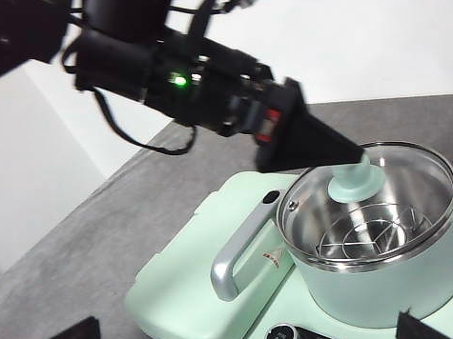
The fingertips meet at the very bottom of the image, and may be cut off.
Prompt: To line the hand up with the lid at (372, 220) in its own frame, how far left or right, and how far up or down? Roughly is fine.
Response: In the tool frame, pointing the fingers straight at the lid at (372, 220) calls for a shift of 110 millimetres to the right and 61 millimetres down.

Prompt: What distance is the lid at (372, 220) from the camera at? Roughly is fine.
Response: 380 millimetres, roughly.

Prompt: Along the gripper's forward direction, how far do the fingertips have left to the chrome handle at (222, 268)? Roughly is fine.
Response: Still 287 millimetres.

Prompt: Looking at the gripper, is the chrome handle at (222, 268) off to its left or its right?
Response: I'd say left.

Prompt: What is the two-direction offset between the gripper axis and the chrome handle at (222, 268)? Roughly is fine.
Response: It's 26 millimetres to the left and 126 millimetres down.

